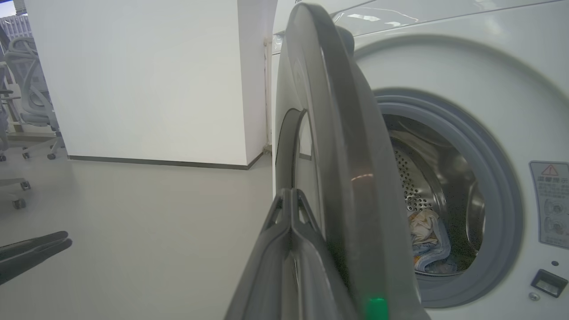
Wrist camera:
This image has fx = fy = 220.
**Question:** does pixel x=100, y=270 exceed 170 centimetres in distance from the camera
Return a boolean.
**Answer:** False

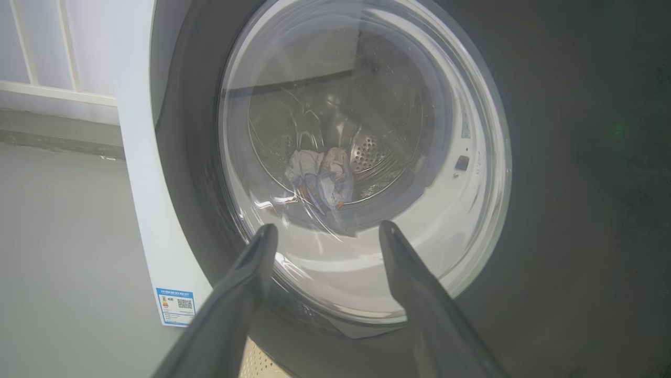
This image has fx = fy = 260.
**Question:** does pixel x=72, y=18 exceed 200 centimetres in distance from the camera
Return a boolean.
**Answer:** False

